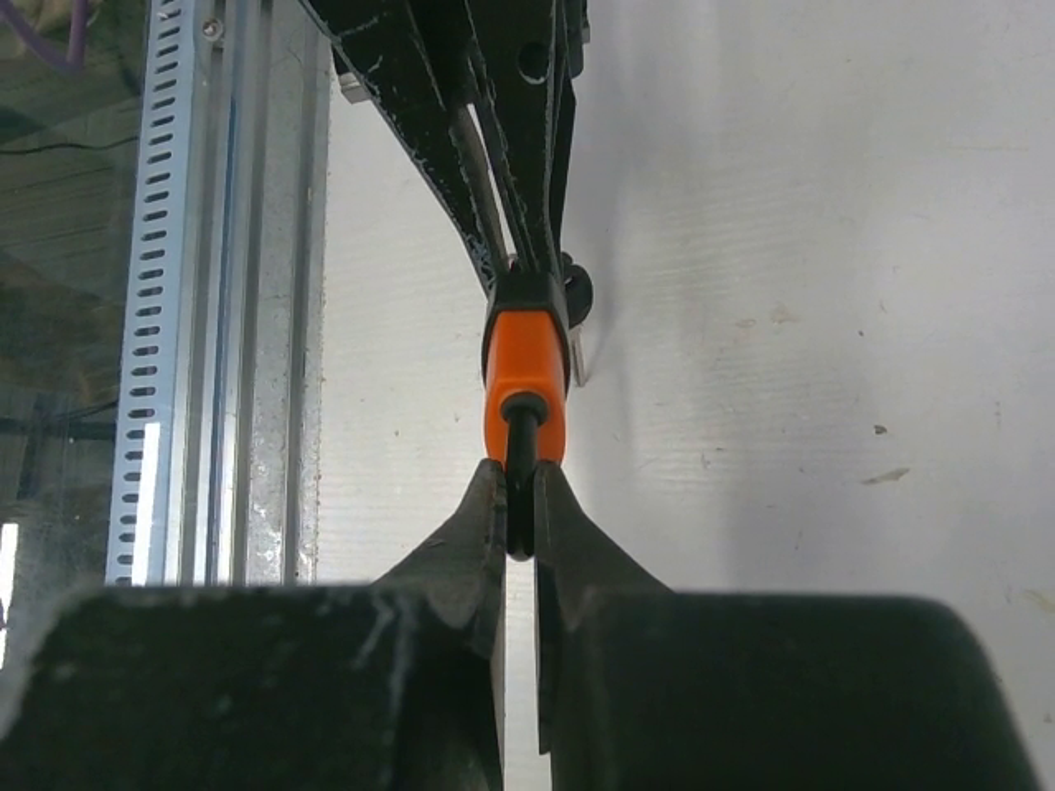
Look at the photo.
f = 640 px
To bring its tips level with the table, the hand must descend 0.11 metres.
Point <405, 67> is 0.13 metres above the table.
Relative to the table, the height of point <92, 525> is 0.00 metres.
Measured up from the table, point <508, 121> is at 0.12 metres.
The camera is 0.25 metres above the table.
